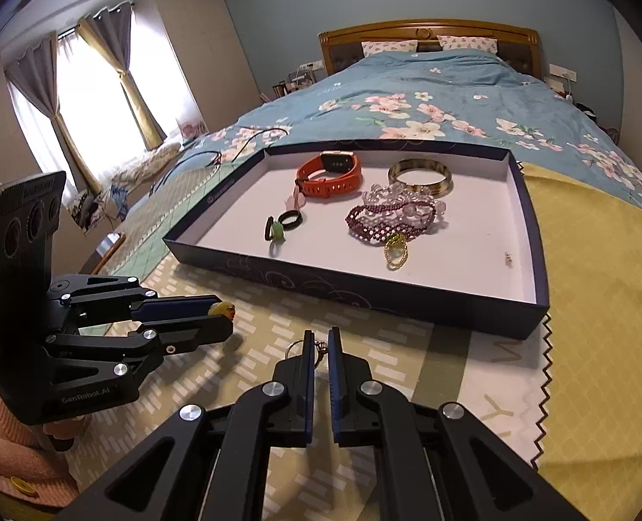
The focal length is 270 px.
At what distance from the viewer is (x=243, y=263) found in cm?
17.8

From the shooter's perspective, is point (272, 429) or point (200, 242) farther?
point (200, 242)

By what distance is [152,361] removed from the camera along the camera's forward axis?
0.107 meters

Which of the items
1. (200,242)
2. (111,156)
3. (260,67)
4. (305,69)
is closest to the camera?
(200,242)

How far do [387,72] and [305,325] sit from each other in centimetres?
145.0

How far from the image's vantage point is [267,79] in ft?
7.735

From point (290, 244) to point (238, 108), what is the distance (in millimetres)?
2805

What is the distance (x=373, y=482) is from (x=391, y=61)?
2.014m

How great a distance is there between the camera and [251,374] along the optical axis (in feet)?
0.464

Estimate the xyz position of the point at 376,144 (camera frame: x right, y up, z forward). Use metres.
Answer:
(0.060, 0.127, 0.264)

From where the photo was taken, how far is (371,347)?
13.7 centimetres

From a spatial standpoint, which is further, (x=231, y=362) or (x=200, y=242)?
(x=200, y=242)

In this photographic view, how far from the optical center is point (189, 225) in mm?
251

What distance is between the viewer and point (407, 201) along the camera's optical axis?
20.7cm

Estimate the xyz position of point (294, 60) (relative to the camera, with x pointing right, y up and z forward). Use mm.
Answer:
(-257, 1995, 2069)

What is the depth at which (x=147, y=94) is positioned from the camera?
1.740 meters

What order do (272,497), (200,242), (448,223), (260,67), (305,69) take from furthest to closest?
(260,67)
(305,69)
(200,242)
(448,223)
(272,497)

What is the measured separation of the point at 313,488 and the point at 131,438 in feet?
0.440

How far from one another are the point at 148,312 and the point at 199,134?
2642mm

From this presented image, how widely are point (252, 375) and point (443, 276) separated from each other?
0.132m

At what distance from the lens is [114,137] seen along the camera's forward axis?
1672mm

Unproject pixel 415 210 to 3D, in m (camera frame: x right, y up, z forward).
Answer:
(0.070, 0.037, 0.185)
